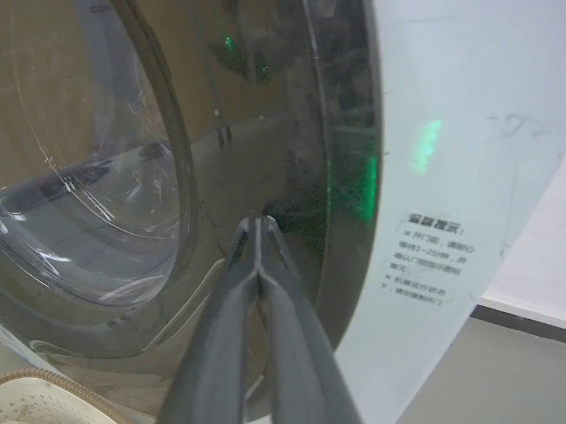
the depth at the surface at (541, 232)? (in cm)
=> Somewhere near 63.0cm.
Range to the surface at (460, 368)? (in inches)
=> It's 25.5in away.
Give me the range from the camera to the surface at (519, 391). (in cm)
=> It's roughly 61.7cm from the lens.
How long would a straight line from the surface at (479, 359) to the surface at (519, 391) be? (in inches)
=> The distance is about 3.4in.
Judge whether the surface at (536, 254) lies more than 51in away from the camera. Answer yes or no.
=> no
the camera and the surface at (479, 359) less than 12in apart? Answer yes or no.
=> no
